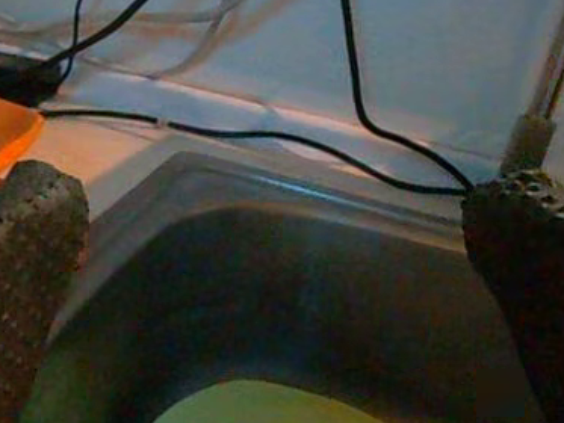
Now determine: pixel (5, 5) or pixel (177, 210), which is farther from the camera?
pixel (5, 5)
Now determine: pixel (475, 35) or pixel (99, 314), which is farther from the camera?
pixel (475, 35)
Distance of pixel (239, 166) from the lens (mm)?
~503 mm
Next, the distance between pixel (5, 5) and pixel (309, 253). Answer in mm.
~372 mm
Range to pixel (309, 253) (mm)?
~478 mm
